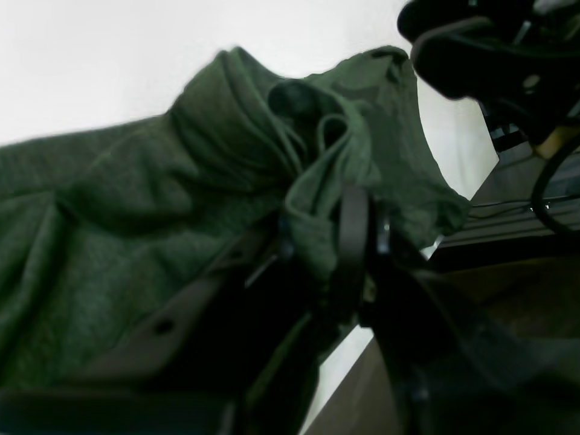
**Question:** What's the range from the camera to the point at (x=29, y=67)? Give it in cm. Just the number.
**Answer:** 14.3

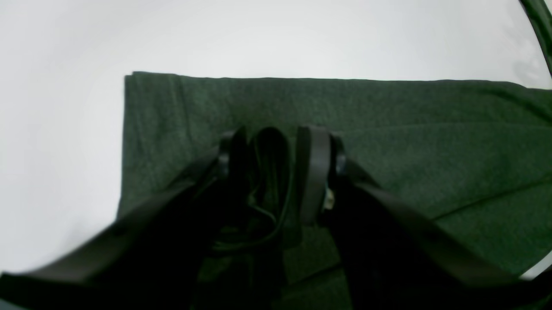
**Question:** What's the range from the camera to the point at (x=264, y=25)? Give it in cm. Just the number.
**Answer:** 15.7

